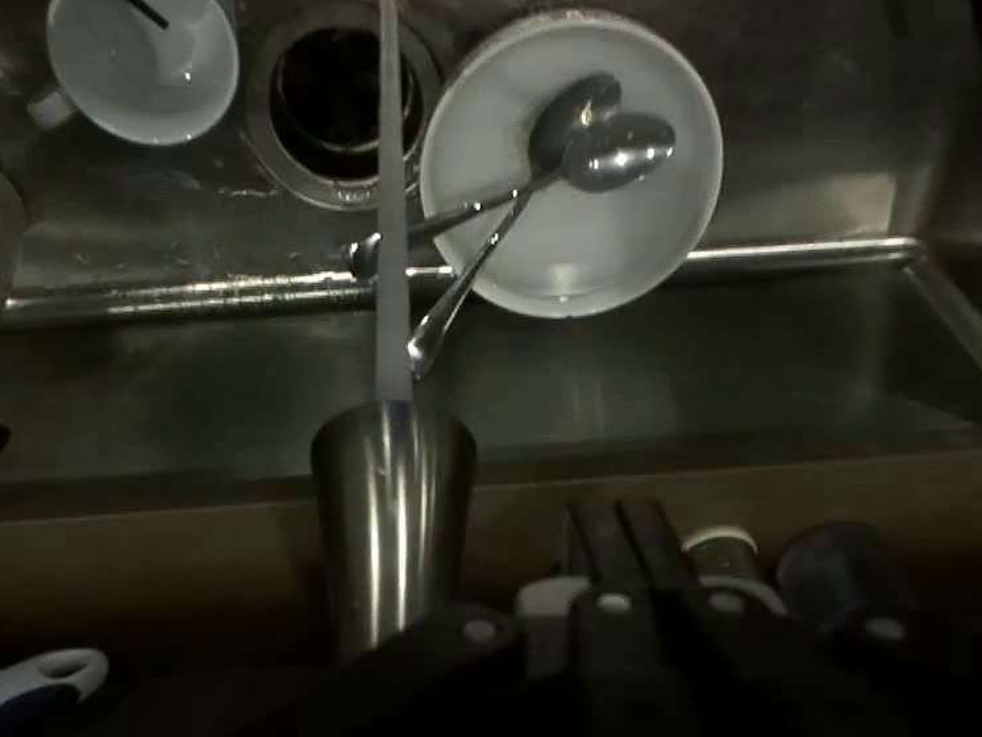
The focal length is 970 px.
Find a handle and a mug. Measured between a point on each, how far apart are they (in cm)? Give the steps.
Handle: pixel (15, 699), depth ≈ 50.9 cm
Mug: pixel (144, 70), depth ≈ 52.4 cm
Offset across the image ≈ 34.4 cm
Depth offset = 52.4 − 50.9 = 1.5 cm
Distance = √(offset across the image² + depth offset²) = √(34.4² + 1.5²) = 34.4 cm
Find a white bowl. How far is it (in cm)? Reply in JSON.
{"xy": [594, 245], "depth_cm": 59.7}
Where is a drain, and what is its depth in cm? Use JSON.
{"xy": [313, 90], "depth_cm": 57.3}
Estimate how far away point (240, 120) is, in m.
0.58
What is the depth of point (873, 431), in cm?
50.0
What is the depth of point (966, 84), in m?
0.52
